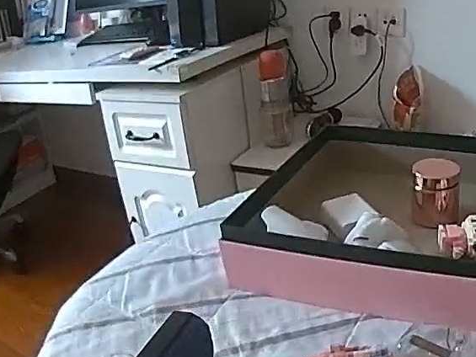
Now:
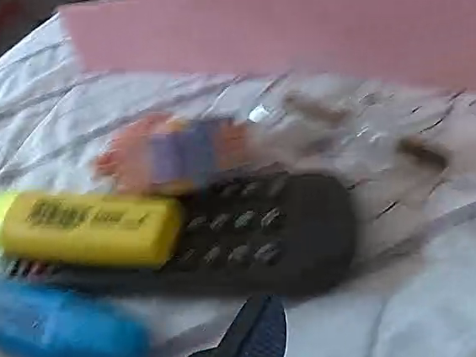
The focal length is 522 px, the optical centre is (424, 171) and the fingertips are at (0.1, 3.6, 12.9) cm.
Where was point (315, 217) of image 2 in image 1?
out of view
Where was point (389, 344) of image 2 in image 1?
out of view
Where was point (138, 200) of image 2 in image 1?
out of view
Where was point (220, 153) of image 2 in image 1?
out of view
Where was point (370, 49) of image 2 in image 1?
[451, 308]
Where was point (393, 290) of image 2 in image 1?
out of view
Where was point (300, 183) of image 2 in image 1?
out of view
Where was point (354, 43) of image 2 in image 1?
[441, 304]
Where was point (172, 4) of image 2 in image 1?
[316, 263]
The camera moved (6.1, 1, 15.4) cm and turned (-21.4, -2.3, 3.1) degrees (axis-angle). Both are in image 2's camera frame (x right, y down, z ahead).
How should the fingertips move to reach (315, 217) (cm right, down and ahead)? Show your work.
Match in image 1: out of view, so can't triangulate
Depth ~ 15.6 cm
Right of the camera = (x - centre x) * depth / focal length = (315 - 424) * 15.6 / 522 = -3.3 cm
Down from the camera = (y - centre y) * depth / focal length = (217 - 171) * 15.6 / 522 = 1.4 cm
From the fingertips = (right, down, depth) - fingertips = (-3.3, 1.4, 15.6) - (0.1, 3.6, 12.9) = (-3.4, -2.2, 2.7) cm
Between the fingers? no
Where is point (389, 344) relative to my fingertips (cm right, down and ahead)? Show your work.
Match in image 1: out of view, so can't triangulate
Depth ~ 13.5 cm
Right of the camera ~ -0.9 cm
Down from the camera ~ 4.7 cm
From the fingertips = (right, down, depth) - fingertips = (-0.9, 4.7, 13.5) - (0.1, 3.6, 12.9) = (-1.0, 1.1, 0.6) cm
Between the fingers? maybe
